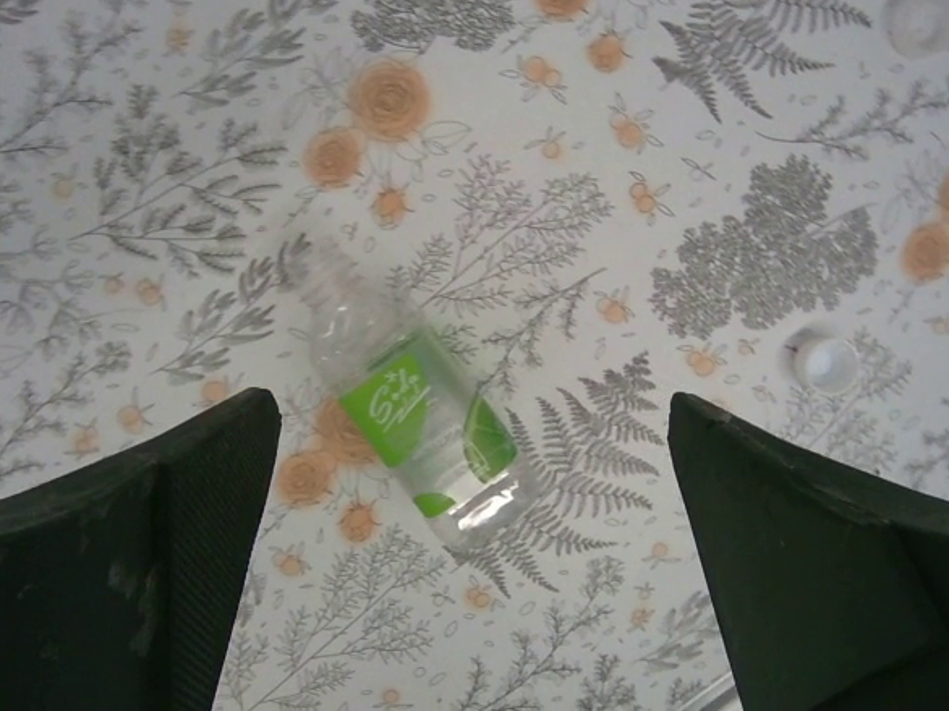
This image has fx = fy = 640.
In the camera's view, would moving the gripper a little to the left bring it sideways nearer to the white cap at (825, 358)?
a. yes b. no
b.

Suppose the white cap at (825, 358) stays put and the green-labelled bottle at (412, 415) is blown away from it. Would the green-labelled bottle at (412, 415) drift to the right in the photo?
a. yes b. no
b.

